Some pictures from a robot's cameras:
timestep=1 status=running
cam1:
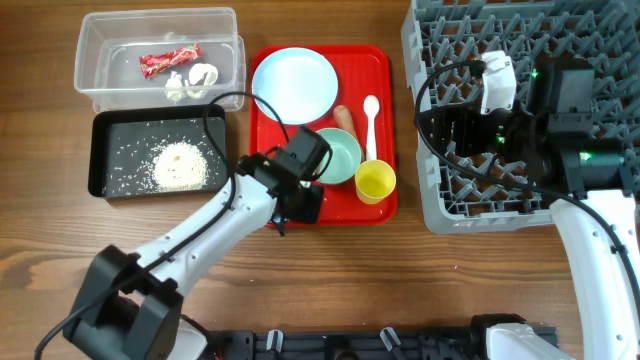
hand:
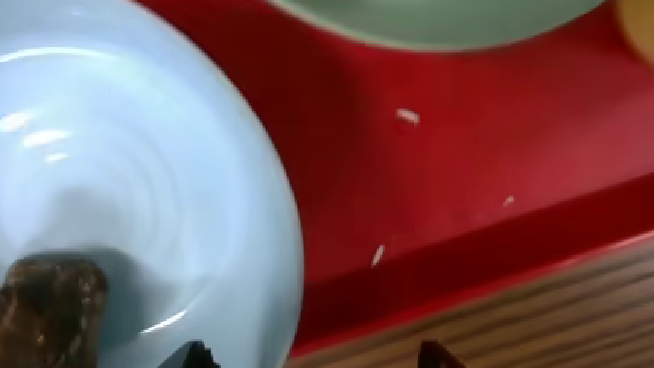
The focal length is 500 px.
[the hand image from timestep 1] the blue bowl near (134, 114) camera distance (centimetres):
13
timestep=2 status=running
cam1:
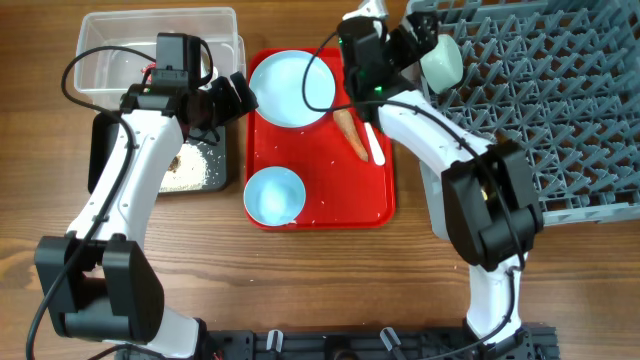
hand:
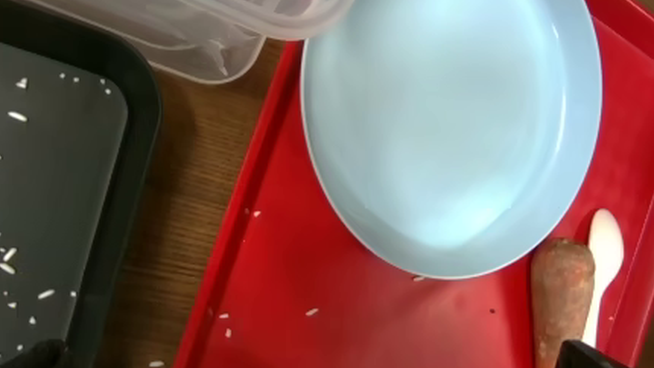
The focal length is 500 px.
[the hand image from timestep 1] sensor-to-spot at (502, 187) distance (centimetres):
15
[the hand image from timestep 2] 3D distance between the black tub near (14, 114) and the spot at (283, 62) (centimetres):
11
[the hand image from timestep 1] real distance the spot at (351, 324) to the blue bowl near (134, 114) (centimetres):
8
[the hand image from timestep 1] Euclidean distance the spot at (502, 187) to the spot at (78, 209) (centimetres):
12
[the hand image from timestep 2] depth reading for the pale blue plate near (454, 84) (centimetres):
27
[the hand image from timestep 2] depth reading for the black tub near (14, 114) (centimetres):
19
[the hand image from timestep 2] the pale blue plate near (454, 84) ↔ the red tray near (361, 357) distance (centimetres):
15
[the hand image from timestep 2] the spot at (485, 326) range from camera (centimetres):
29
